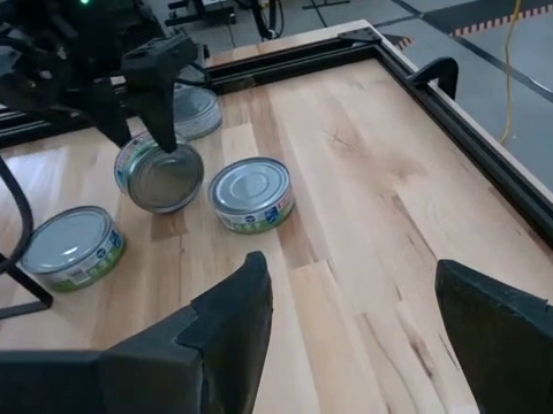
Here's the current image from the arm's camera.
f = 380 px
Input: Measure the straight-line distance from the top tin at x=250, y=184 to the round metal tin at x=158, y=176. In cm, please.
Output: 9.7 cm
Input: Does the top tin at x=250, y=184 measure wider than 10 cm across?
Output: Nope
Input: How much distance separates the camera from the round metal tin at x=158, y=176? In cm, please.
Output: 38.8 cm
